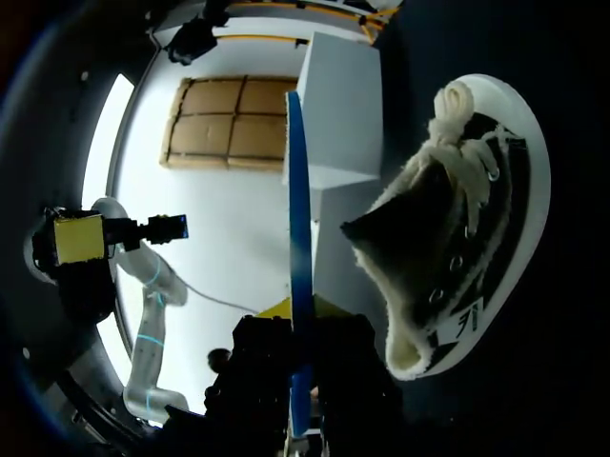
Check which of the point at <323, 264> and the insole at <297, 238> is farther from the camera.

the point at <323, 264>

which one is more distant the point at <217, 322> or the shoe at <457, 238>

the point at <217, 322>

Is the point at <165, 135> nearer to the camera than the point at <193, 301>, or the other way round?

the point at <165, 135>

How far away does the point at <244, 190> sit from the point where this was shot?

147cm

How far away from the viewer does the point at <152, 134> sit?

130cm

